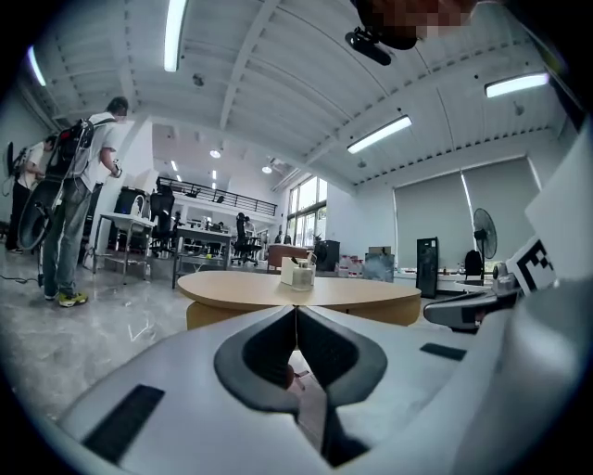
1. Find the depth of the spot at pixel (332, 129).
~7.2 ft
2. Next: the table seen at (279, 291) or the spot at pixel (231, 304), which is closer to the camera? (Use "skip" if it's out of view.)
the spot at pixel (231, 304)
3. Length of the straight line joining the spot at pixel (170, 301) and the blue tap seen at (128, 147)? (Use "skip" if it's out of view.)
skip
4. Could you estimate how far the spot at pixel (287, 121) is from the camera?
~7.0 ft
